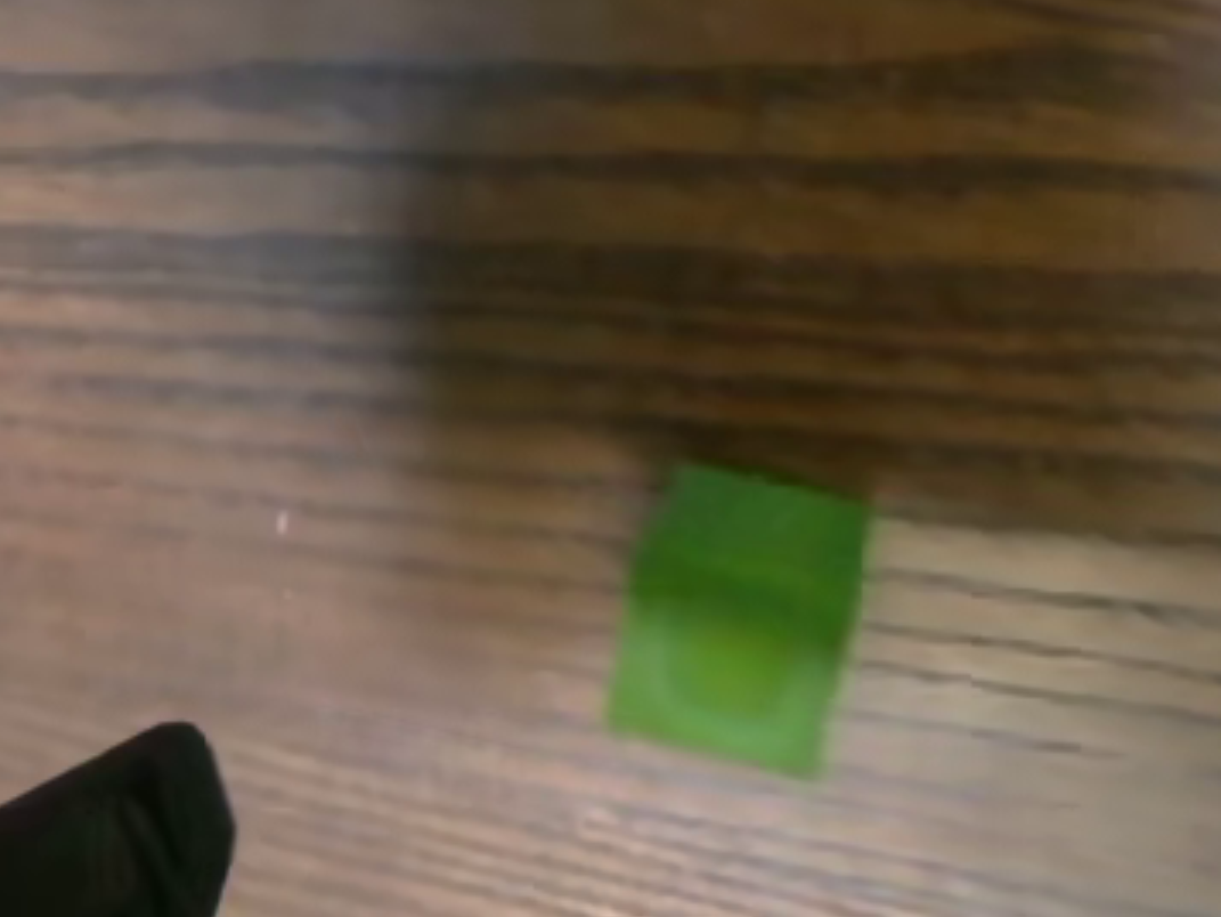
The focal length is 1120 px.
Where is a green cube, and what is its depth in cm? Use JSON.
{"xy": [743, 617], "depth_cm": 12.3}
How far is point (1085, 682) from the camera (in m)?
0.15
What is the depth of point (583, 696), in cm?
16.2
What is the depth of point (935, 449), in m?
0.14
